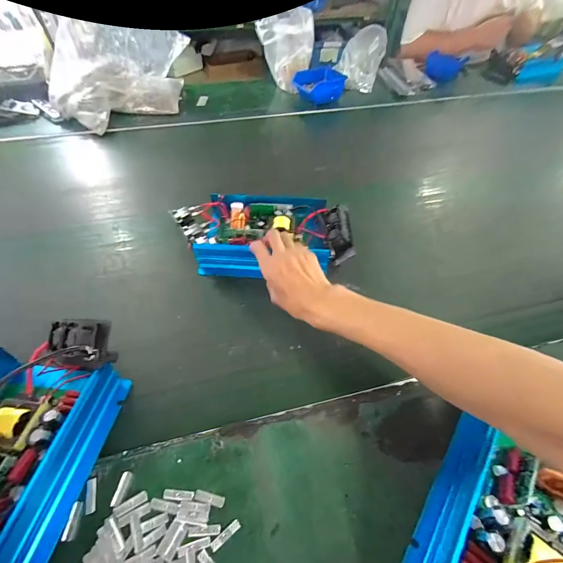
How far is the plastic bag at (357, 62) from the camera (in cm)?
98.3
